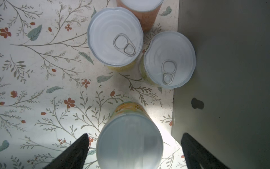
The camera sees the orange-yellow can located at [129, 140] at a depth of 103 mm.
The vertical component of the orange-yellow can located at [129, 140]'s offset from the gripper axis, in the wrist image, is 9 mm down.
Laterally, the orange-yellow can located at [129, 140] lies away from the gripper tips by 5 mm left.
